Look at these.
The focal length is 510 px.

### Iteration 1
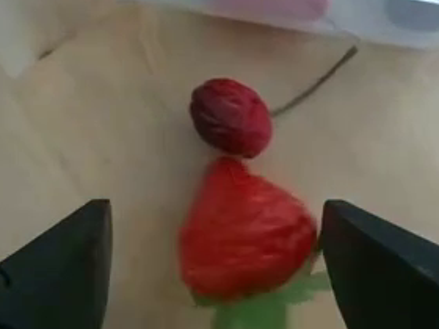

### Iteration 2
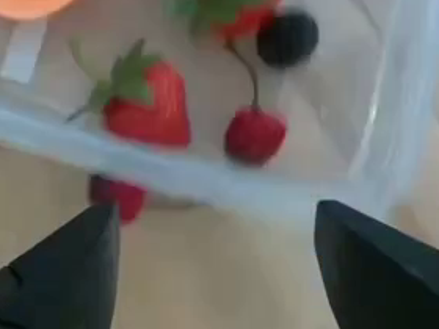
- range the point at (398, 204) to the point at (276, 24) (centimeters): 9
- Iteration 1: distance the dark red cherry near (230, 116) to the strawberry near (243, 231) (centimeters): 3
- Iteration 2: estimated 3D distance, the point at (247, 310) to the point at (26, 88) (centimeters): 12
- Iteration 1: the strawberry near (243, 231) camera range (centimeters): 11
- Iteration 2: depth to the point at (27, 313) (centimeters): 6
